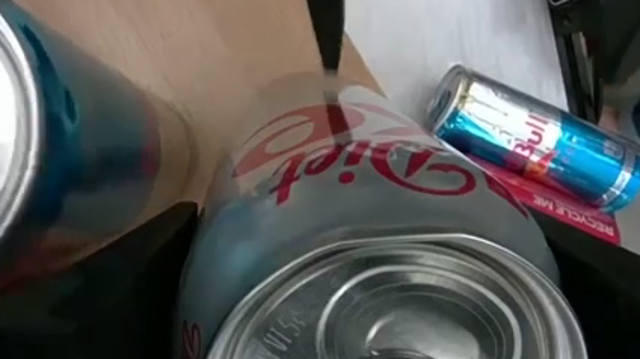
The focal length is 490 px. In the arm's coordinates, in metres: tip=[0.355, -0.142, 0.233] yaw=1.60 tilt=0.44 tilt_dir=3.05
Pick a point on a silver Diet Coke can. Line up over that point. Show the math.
Silver Diet Coke can: pixel (381, 284)
Going straight down, the gripper lands at: (339, 222)
Offset right in the picture ≈ -0.001 m
Offset up in the picture ≈ -0.005 m
Picture right, in the arm's axes = (cos(yaw), sin(yaw)) = (cos(1.60), sin(1.60)) = (-0.029, 1.000)
Picture up, in the arm's axes = (-sin(yaw), cos(yaw)) = (-1.000, -0.029)
Move = offset right * picture right + offset up * picture up = -0.001 * (-0.029, 1.000) + (-0.005) * (-1.000, -0.029) = (0.005, -0.001) m
Goal = tip + move = (0.355, -0.142) + (0.005, -0.001) = (0.360, -0.143) m
Length of the move = sqrt(0.005^2 + (-0.001)^2) = 0.005 m
Lined up before moving (within 0.02 m)? 0.005 < 0.02, so yes
